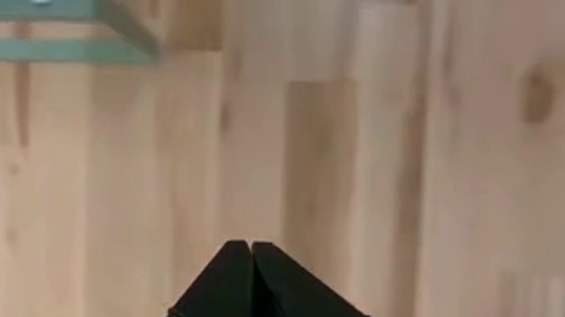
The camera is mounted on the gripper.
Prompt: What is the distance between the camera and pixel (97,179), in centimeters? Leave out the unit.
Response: 38.6

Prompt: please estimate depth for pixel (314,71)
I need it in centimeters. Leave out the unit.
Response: 38.6

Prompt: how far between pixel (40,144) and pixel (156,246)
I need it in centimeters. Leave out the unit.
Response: 11.2

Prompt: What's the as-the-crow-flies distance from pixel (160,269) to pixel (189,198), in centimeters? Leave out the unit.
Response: 5.5

